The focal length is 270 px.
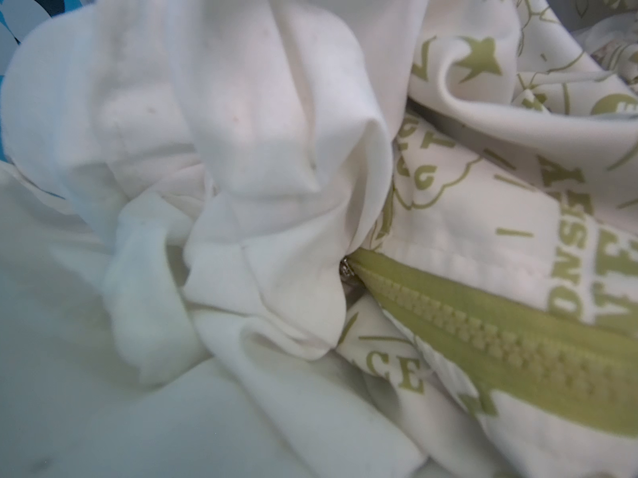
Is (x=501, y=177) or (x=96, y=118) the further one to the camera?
(x=96, y=118)

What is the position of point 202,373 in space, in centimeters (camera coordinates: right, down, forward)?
(-3.6, 4.0, 9.3)

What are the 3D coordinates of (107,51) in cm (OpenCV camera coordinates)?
(-6.1, -5.1, 8.3)

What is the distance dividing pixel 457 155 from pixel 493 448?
77 mm

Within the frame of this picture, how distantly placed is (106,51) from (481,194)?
0.111 metres

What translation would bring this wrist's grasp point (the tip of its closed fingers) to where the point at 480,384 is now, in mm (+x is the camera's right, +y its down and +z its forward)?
(27, -14, -36)

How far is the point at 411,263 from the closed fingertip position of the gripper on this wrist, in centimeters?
4.8

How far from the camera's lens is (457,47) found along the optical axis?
0.059 metres

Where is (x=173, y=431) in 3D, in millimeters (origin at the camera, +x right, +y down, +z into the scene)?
(-38, 48, 79)

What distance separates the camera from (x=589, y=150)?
0.049m

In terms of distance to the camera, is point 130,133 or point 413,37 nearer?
point 413,37

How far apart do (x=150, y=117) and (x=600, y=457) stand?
13.7cm

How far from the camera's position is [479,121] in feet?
0.187

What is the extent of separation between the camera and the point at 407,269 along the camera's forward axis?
0.242ft

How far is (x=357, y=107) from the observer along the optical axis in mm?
52

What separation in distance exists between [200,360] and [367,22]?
103mm

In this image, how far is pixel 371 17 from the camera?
0.188 ft

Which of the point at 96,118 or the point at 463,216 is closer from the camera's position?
the point at 463,216

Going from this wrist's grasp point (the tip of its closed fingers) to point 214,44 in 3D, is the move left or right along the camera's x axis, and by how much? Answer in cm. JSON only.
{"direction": "left", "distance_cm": 3.1}

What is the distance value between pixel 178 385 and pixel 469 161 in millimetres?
100

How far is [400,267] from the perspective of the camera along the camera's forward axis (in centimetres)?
7.6

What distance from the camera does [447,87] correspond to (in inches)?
2.56

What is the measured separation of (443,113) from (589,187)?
0.037 metres

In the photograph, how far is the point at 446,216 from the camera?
0.208 feet
